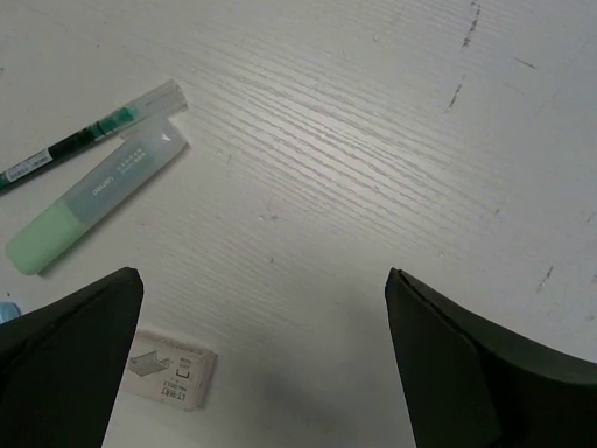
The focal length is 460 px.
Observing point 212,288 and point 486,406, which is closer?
point 486,406

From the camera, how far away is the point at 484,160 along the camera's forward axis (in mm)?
238

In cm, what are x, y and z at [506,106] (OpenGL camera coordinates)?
(10.7, 6.0, -23.8)

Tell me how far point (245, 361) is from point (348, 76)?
0.164m

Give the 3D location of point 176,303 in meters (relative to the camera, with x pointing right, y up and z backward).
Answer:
(-0.068, -0.045, -0.253)

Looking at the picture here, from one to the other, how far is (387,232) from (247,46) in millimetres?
127

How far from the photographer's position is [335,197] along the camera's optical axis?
0.245m

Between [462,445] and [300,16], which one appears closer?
[462,445]

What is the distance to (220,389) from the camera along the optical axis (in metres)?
0.249

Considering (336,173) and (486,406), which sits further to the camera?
(336,173)

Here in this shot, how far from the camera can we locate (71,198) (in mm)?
245

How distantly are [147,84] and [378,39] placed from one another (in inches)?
5.13

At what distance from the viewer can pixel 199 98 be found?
0.254m

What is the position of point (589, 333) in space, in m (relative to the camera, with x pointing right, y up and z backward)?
(0.146, -0.055, -0.231)

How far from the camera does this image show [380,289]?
242mm

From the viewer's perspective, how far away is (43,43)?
264mm

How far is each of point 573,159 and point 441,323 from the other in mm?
178

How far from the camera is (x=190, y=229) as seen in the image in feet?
0.829

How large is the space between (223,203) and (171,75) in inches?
3.10

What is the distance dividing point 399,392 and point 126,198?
183 millimetres

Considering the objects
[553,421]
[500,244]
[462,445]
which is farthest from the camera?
[500,244]

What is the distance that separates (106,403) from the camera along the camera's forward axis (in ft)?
0.393

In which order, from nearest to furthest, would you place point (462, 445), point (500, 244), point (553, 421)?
point (553, 421), point (462, 445), point (500, 244)
